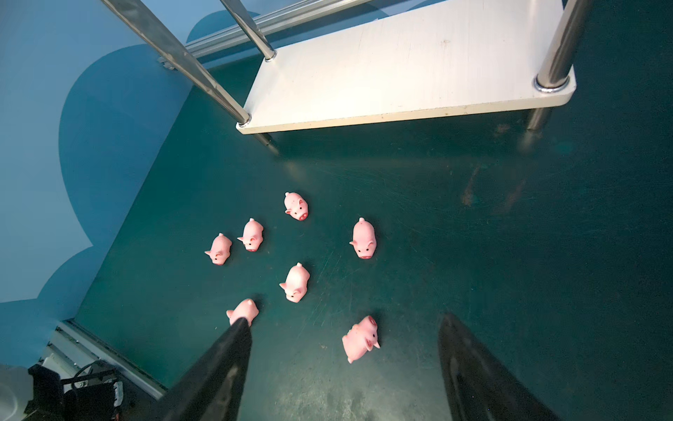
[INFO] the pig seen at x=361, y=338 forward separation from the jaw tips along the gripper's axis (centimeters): 10.7
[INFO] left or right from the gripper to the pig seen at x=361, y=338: right
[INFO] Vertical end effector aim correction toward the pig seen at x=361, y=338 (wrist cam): down
